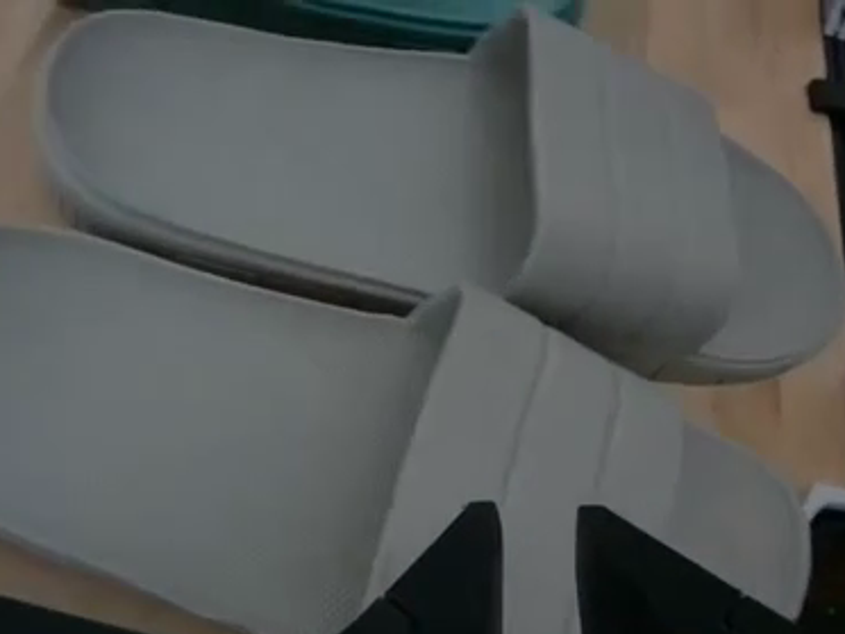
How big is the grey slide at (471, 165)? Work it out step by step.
Real size ≈ 26.0 cm
Opposite edges: (47, 66), (834, 251)
Apparent size = √((834 − 47)² + (251 − 66)²) = 808 px
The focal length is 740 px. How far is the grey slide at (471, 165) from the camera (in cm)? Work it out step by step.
Depth = focal length × real size ÷ apparent size = 740 × 26.0 ÷ 808 = 23.8 cm
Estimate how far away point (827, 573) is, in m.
0.265
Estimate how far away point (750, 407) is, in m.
0.445
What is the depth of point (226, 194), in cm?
21.4
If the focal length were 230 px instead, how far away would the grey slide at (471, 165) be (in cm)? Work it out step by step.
Depth = focal length × real size ÷ apparent size = 230 × 26.0 ÷ 808 = 7.4 cm
